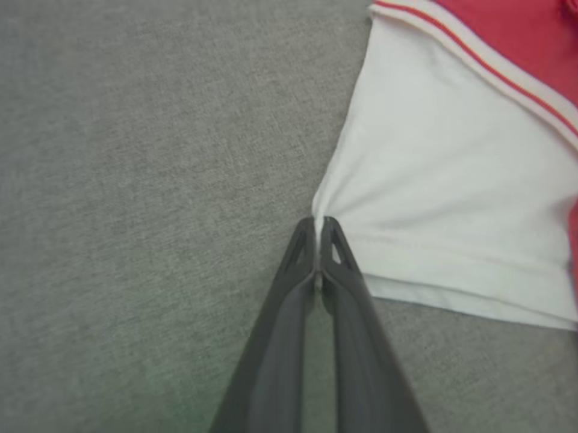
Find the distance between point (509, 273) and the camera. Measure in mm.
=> Approximately 105 mm.
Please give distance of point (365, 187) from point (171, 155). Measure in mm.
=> Approximately 75 mm.
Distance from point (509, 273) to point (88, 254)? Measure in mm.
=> Approximately 152 mm.
